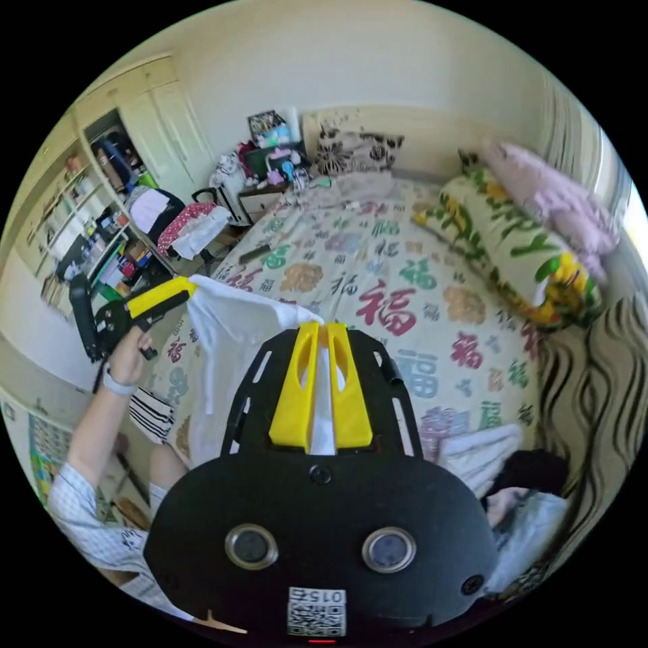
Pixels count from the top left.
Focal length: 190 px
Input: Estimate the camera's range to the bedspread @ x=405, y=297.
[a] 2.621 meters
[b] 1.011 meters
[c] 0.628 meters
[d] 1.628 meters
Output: c
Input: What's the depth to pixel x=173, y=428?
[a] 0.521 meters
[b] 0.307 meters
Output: a
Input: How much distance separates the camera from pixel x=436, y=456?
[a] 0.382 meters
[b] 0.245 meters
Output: a
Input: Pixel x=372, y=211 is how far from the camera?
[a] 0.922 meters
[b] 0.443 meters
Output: a
